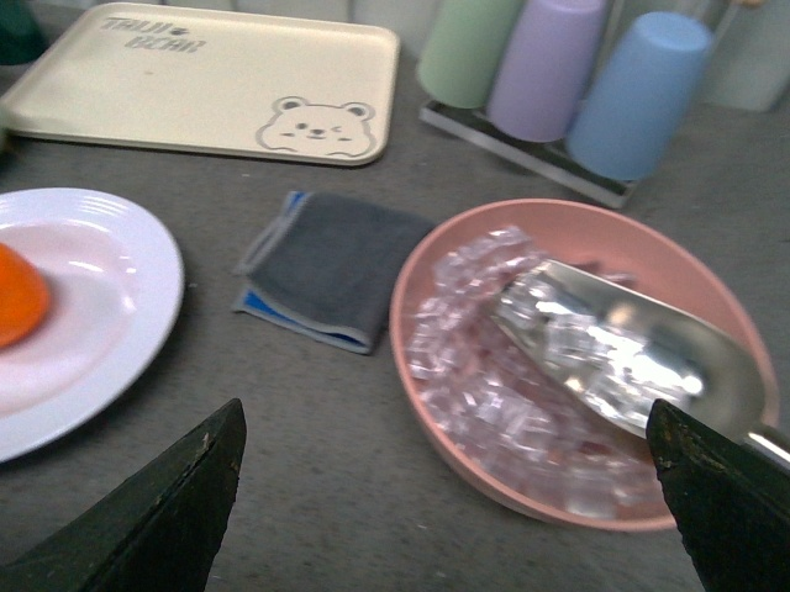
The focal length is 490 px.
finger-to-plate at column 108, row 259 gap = 36.2cm
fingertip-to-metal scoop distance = 20.8cm
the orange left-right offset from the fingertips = 25.9cm to the left
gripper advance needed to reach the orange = 21.1cm
